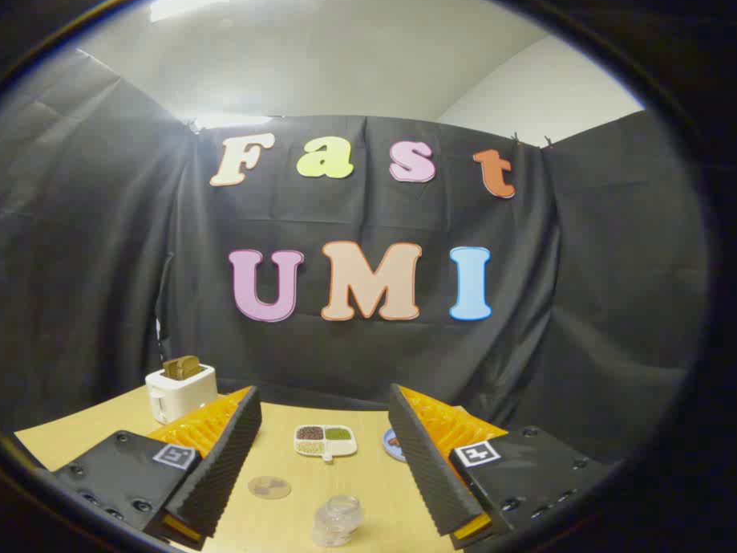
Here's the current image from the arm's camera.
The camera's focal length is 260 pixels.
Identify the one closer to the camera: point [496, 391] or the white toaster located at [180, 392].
the white toaster located at [180, 392]
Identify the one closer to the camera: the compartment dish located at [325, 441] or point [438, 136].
the compartment dish located at [325, 441]
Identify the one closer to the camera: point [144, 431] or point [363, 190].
point [144, 431]
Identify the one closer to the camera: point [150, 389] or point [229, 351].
point [150, 389]
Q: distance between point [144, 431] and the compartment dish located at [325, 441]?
48.4 cm
